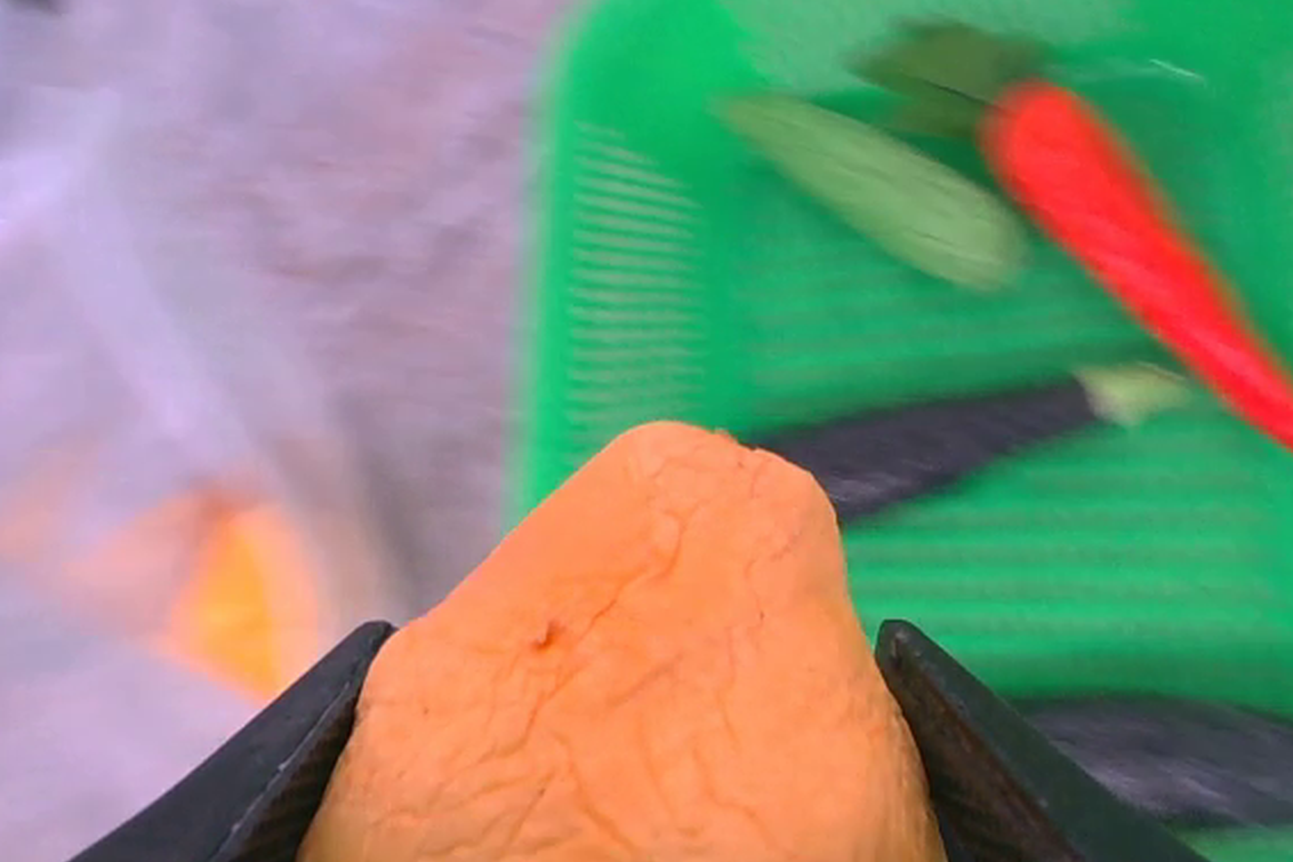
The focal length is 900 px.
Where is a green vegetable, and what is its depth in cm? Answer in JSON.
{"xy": [926, 216], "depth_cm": 31.1}
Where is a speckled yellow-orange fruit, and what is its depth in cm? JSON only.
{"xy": [643, 707], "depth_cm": 7.2}
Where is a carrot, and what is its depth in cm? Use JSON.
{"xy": [1058, 158], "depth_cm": 30.0}
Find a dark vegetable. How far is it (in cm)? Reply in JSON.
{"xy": [876, 458], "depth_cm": 29.9}
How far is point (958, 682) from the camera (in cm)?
7.6
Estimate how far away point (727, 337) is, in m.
0.368
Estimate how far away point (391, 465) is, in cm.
43.0
